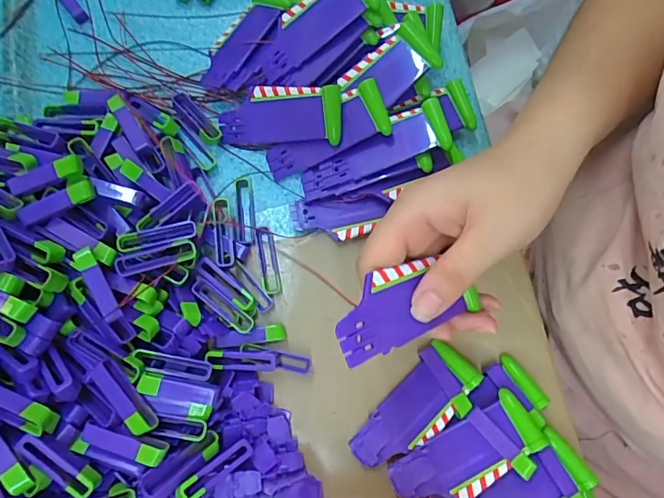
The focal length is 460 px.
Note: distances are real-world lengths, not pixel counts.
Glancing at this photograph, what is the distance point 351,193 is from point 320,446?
184 millimetres

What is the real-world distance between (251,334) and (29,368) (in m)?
0.121

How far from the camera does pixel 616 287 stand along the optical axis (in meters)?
0.283

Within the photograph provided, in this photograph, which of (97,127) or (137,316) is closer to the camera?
(137,316)

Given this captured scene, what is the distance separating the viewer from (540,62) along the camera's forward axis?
0.784 m

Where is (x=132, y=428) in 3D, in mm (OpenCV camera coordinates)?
(-108, 97, 251)

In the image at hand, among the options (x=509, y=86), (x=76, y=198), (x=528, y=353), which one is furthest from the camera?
(x=509, y=86)

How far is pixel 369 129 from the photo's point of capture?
0.309 meters

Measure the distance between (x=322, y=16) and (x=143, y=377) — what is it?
0.823 ft

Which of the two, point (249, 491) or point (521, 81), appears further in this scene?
point (521, 81)

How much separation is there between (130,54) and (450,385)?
12.79 inches

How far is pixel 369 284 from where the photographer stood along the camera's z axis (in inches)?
8.90

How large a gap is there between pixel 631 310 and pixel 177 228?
283 mm

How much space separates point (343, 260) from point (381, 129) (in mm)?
93

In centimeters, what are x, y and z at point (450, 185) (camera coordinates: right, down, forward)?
(5.7, -3.1, 22.4)

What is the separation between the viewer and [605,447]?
0.368 m

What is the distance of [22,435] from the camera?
0.236 meters

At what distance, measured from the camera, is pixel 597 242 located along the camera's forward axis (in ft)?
0.993

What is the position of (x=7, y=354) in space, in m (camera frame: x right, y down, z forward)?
(-0.171, 0.056, 0.244)

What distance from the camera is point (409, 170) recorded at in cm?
31.5

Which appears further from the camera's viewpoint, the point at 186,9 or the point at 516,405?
the point at 186,9

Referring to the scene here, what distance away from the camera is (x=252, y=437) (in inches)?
11.37

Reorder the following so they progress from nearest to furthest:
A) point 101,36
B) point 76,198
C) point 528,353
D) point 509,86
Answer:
point 76,198 → point 528,353 → point 101,36 → point 509,86
